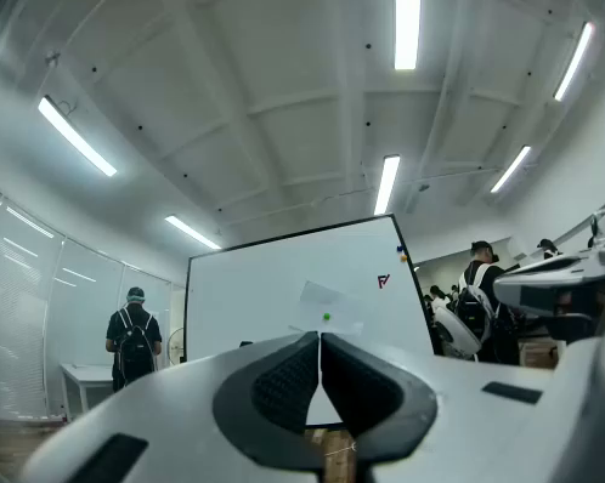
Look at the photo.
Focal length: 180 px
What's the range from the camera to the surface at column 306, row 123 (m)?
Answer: 2.439 m
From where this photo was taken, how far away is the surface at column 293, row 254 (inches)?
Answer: 36.3 in
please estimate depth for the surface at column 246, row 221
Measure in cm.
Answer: 430.5 cm
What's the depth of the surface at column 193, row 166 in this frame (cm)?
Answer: 279.6 cm
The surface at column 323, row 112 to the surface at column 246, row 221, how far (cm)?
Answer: 293.4 cm
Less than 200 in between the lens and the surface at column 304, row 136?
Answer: yes
